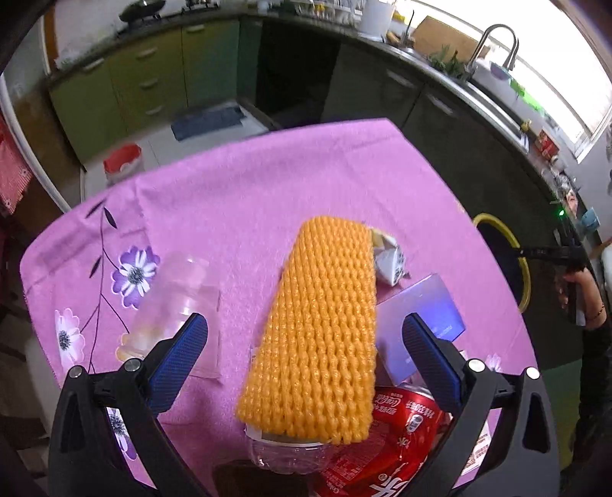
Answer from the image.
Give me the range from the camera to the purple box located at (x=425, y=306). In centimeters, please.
14.3 centimeters

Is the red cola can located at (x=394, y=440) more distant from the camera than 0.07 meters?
Yes

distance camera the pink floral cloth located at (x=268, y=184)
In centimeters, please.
25.7 centimeters

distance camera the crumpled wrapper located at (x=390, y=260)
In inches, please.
8.0 inches

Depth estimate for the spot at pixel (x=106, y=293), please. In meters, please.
0.173 meters

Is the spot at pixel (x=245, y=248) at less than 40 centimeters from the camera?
Yes

